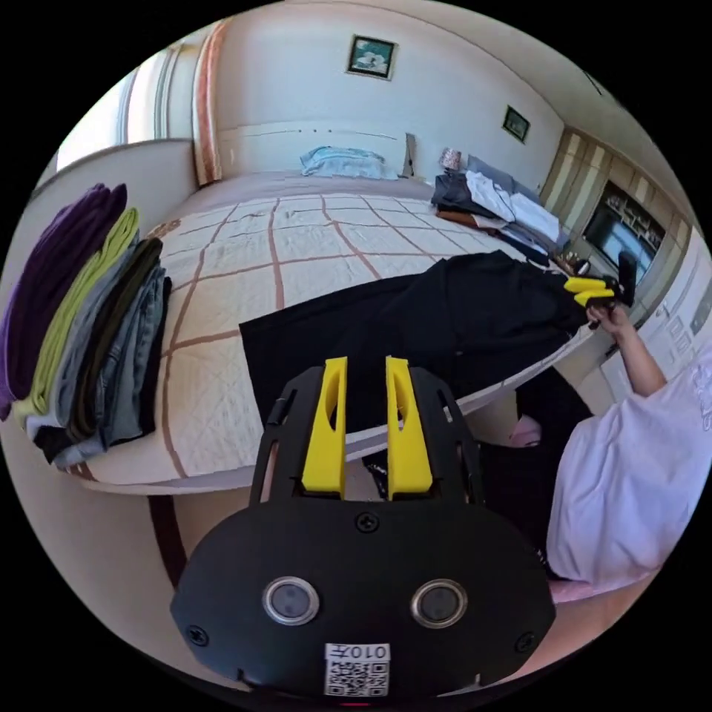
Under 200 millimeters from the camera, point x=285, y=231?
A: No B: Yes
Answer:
A: No
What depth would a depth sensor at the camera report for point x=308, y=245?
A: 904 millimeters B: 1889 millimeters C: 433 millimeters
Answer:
C: 433 millimeters
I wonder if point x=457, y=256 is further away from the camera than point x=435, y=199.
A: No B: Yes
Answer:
A: No
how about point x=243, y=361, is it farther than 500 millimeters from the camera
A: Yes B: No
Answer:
B: No
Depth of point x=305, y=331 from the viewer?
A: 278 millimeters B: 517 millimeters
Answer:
A: 278 millimeters
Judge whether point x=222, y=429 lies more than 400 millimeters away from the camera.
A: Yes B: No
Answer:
B: No
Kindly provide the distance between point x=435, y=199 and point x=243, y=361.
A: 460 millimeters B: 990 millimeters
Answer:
B: 990 millimeters
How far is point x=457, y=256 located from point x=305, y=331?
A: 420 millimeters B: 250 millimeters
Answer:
A: 420 millimeters
